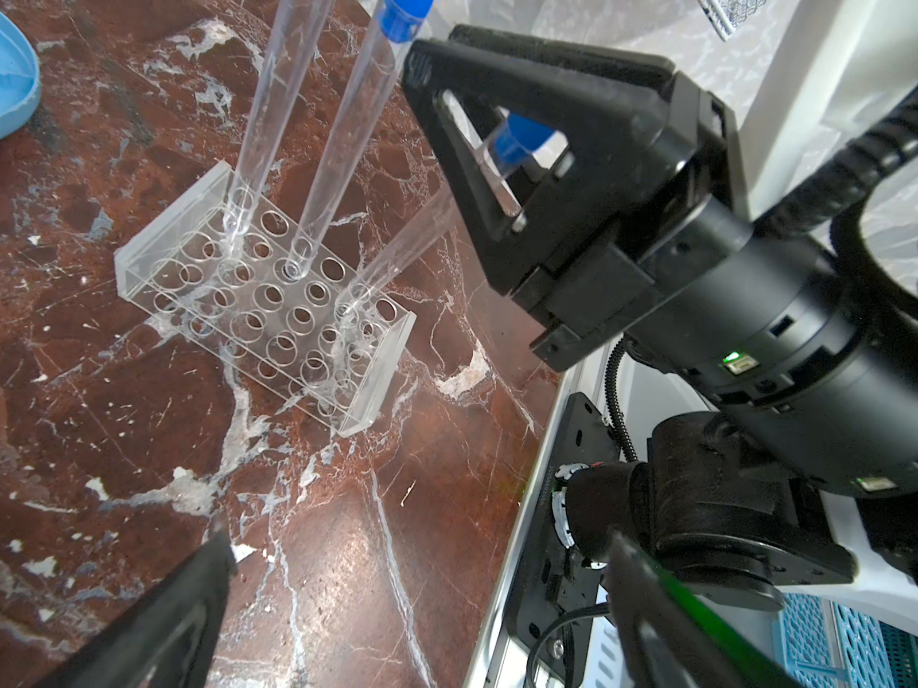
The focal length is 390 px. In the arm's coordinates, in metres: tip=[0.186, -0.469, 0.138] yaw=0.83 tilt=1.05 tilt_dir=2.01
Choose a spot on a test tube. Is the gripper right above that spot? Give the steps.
Test tube: pixel (382, 41)
Where the gripper would land: (271, 558)
Offset right in the picture ≈ -0.029 m, ignoring height (the point only appears right of the landing spot because of the viewpoint)
Offset up in the picture ≈ 0.139 m
Picture right, in the arm's axes = (cos(yaw), sin(yaw)) = (cos(0.83), sin(0.83)) = (0.675, 0.738)
Picture up, in the arm's axes = (-sin(yaw), cos(yaw)) = (-0.738, 0.675)
Move = offset right × picture right + offset up × picture up = -0.029 × (0.675, 0.738) + 0.139 × (-0.738, 0.675) = (-0.122, 0.072) m
Goal = tip + move = (0.186, -0.469) + (-0.122, 0.072) = (0.064, -0.397) m
Length of the move = √((-0.122)² + 0.072²) = 0.142 m
Lined up (within 0.02 m)? 0.142 ≥ 0.02, so no
